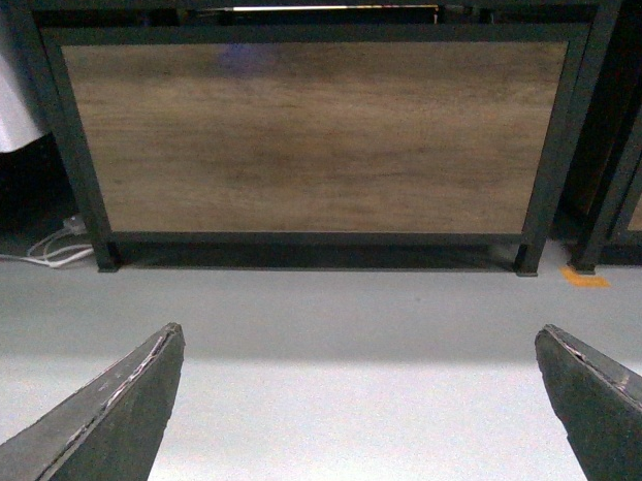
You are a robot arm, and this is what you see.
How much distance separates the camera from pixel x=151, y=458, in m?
Around 0.085 metres.
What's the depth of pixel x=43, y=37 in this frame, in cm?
The camera is 76.7 centimetres from pixel x=43, y=37.
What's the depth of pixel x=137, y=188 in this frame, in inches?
The camera is 36.1 inches from pixel x=137, y=188.
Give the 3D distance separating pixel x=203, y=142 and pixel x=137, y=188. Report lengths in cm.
About 19.6 centimetres.
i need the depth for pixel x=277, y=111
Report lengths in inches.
Approximately 32.1 inches.
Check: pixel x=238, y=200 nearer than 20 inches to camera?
No
